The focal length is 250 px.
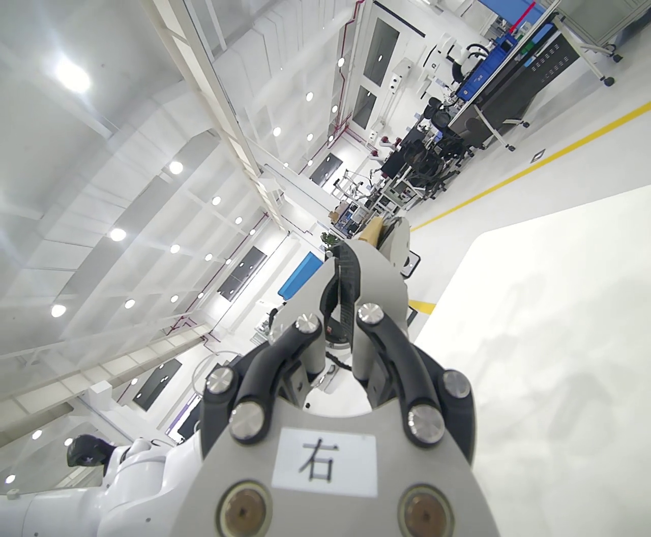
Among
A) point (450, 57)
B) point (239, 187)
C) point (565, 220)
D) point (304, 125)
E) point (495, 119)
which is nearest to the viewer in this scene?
point (565, 220)

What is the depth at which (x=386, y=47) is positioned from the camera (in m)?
5.209

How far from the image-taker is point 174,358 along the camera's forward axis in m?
5.382

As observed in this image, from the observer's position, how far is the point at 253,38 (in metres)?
3.073

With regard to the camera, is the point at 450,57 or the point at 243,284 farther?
the point at 243,284

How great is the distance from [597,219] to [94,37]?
11.617 feet

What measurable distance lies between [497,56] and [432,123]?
168.2 cm

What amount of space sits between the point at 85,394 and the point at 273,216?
191.38 inches

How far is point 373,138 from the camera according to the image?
6.205 meters

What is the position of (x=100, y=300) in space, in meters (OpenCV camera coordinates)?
(-3.656, 0.778, 3.597)

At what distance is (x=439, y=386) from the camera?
0.068 meters

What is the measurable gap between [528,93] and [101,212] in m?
4.752

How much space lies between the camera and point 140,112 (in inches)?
103.22

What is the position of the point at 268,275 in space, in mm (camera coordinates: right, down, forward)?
(-1552, 578, 6202)

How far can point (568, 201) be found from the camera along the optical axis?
1359mm

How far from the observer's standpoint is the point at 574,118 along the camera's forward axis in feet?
5.785

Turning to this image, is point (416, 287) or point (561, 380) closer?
point (561, 380)

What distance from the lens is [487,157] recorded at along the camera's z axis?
120.20 inches

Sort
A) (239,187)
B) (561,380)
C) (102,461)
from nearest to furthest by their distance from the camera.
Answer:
(561,380) → (102,461) → (239,187)

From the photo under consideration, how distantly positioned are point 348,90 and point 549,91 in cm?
461.7

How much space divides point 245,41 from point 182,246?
3635 mm

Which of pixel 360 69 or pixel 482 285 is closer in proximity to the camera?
pixel 482 285

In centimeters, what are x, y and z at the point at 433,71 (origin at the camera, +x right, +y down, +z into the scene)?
(144.1, -253.0, 334.6)
